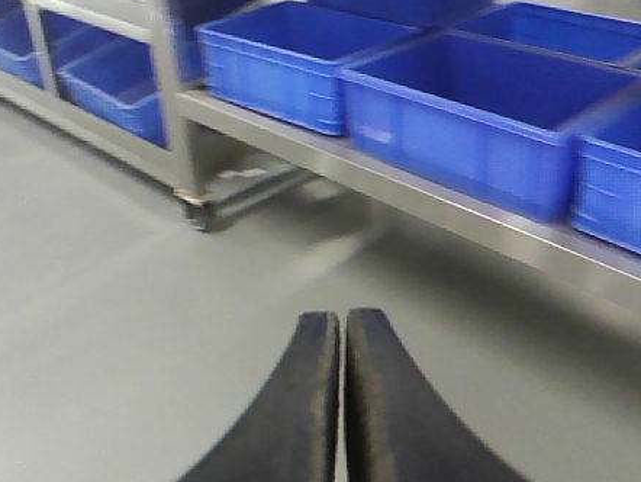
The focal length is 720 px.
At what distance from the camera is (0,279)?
174.7cm

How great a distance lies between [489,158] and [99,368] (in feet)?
2.86

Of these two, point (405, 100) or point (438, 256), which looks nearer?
point (405, 100)

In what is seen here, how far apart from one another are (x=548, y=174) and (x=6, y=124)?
205.9 centimetres

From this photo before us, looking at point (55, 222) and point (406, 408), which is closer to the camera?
point (406, 408)

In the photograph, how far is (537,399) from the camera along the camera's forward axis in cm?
137.0

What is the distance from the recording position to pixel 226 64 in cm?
160.8

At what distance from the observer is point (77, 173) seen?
220.5 centimetres

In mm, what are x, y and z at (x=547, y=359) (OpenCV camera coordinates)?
(457, 237, 1466)

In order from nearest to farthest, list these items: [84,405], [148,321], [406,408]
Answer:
[406,408] < [84,405] < [148,321]

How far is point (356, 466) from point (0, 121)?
9.002 feet

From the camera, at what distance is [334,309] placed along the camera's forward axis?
5.296ft

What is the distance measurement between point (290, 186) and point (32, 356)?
86.5 cm

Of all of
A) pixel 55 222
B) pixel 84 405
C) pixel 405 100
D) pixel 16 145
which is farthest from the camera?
pixel 16 145

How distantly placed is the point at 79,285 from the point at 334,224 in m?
0.65

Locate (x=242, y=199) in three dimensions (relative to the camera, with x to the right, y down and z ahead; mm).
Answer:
(-219, -117, 2033)

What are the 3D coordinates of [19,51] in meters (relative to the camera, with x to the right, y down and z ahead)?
(-1.094, -0.691, 2.613)

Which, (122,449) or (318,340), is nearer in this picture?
(318,340)

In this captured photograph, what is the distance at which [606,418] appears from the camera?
1327mm

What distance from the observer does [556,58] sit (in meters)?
1.37

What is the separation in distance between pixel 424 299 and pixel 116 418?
0.69 metres

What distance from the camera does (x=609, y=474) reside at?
122.2 centimetres

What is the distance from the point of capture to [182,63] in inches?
66.43
